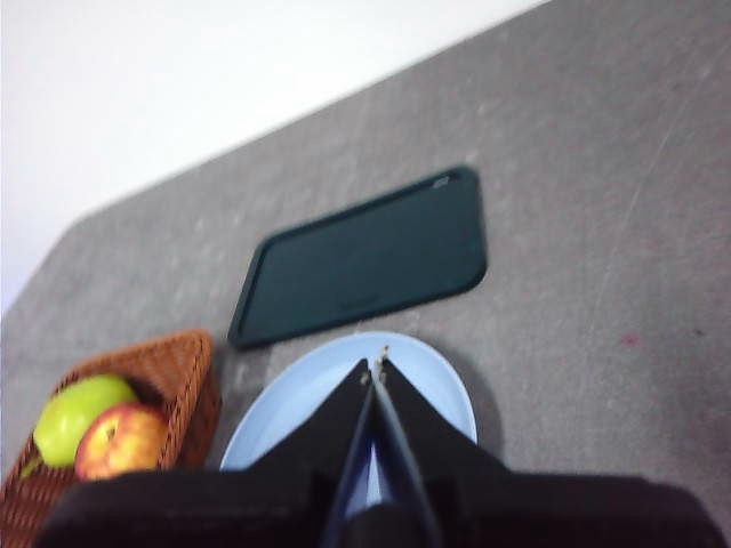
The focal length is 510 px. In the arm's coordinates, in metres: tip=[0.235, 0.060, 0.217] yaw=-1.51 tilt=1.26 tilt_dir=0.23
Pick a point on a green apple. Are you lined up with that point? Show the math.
Green apple: at (72, 410)
Spot straight below the gripper: below the picture
Offset right in the picture ≈ -0.345 m
Offset up in the picture ≈ 0.174 m
Picture right, in the arm's axes = (cos(yaw), sin(yaw)) = (cos(-1.51), sin(-1.51)) = (0.061, -0.998)
Picture up, in the arm's axes = (-sin(yaw), cos(yaw)) = (0.998, 0.061)
Move = offset right × picture right + offset up × picture up = -0.345 × (0.061, -0.998) + 0.174 × (0.998, 0.061) = (0.153, 0.355) m
Goal = tip + move = (0.235, 0.060) + (0.153, 0.355) = (0.388, 0.415) m
Distance to move = √(0.153² + 0.355²) = 0.387 m
Lined up (within 0.02 m)? 0.387 ≥ 0.02, so no
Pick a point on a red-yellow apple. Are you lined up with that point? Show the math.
Red-yellow apple: at (126, 438)
Spot straight below the gripper: below the picture
Offset right in the picture ≈ -0.274 m
Offset up in the picture ≈ 0.134 m
Picture right, in the arm's axes = (cos(yaw), sin(yaw)) = (cos(-1.51), sin(-1.51)) = (0.061, -0.998)
Picture up, in the arm's axes = (-sin(yaw), cos(yaw)) = (0.998, 0.061)
Move = offset right × picture right + offset up × picture up = -0.274 × (0.061, -0.998) + 0.134 × (0.998, 0.061) = (0.117, 0.282) m
Goal = tip + move = (0.235, 0.060) + (0.117, 0.282) = (0.352, 0.342) m
Distance to move = √(0.117² + 0.282²) = 0.305 m
Lined up (within 0.02 m)? 0.305 ≥ 0.02, so no
